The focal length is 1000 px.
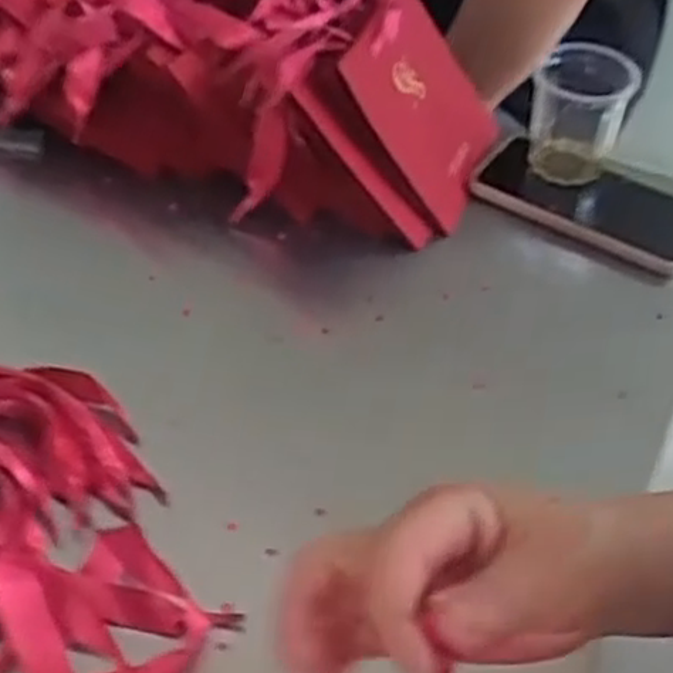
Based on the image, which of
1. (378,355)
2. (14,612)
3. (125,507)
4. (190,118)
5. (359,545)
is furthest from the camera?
(190,118)

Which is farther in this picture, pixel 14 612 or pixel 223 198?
pixel 223 198

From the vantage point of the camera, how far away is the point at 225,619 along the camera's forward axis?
0.48 meters

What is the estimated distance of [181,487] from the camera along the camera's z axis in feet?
1.78

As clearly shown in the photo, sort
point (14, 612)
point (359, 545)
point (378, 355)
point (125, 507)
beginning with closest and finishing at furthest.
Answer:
point (359, 545) < point (14, 612) < point (125, 507) < point (378, 355)

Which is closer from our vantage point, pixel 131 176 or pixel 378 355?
pixel 378 355

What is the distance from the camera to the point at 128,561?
1.630ft

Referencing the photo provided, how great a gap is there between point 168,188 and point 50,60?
4.80 inches

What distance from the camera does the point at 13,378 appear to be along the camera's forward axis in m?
0.56

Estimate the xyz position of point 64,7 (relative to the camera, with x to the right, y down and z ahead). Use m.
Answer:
(-0.196, -0.237, 0.746)

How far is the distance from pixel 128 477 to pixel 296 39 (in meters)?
0.32

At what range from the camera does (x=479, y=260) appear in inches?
26.91

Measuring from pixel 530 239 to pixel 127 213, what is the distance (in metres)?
0.29

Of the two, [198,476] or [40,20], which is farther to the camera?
[40,20]

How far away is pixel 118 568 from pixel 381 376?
20.1cm

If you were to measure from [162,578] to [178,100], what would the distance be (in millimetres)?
367

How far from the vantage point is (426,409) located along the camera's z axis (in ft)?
1.95

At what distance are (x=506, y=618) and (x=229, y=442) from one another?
0.30m

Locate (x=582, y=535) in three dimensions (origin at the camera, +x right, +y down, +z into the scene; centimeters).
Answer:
(8.5, 6.9, 34.0)

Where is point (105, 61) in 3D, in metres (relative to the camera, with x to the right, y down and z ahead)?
(-0.157, -0.187, 0.702)

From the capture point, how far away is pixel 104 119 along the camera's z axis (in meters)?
0.74

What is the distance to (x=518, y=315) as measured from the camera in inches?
25.84

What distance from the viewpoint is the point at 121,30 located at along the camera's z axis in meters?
0.71
